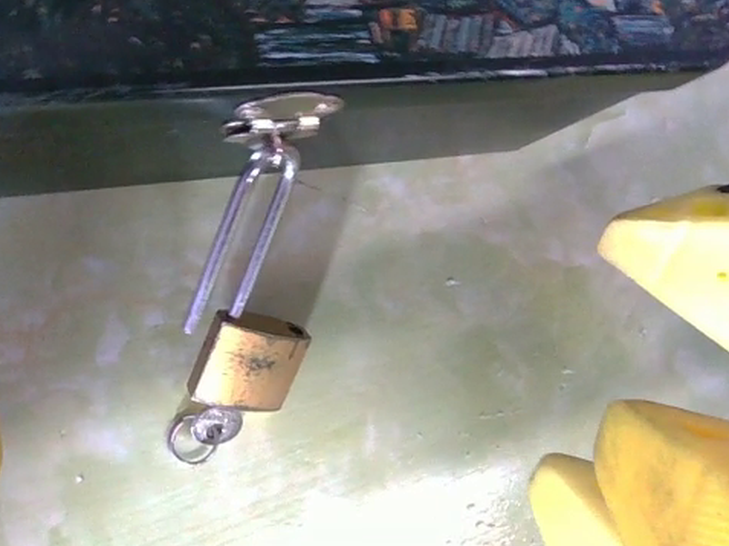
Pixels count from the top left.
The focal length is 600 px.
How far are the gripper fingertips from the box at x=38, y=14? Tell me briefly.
The box at x=38, y=14 is located 8.2 centimeters from the end effector's fingertips.
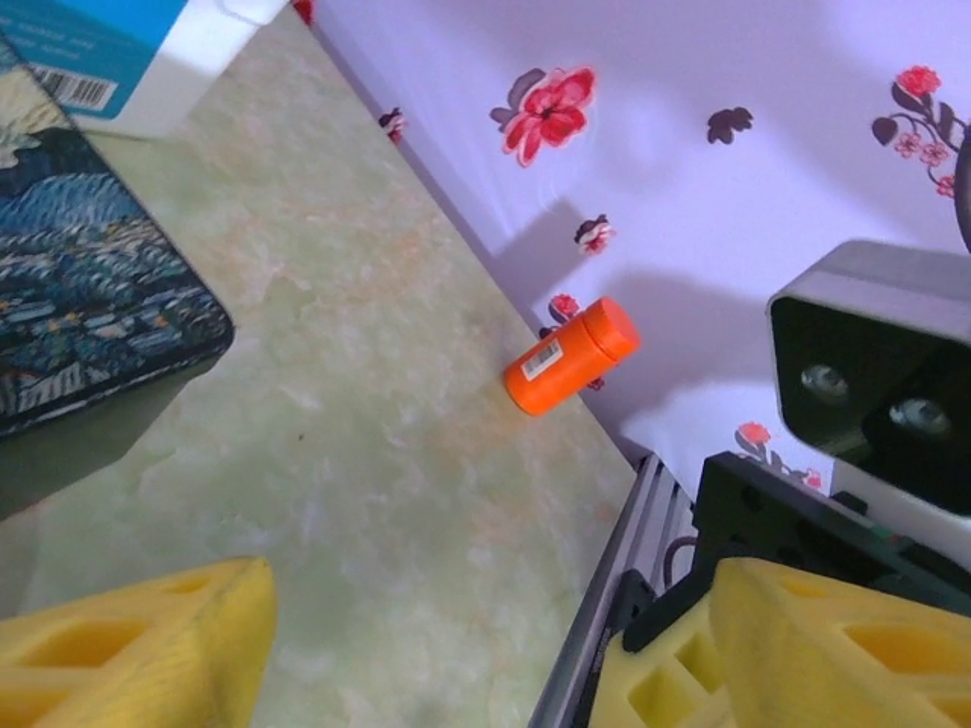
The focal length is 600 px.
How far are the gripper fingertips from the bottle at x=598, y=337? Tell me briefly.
The bottle at x=598, y=337 is located 38.6 centimeters from the end effector's fingertips.
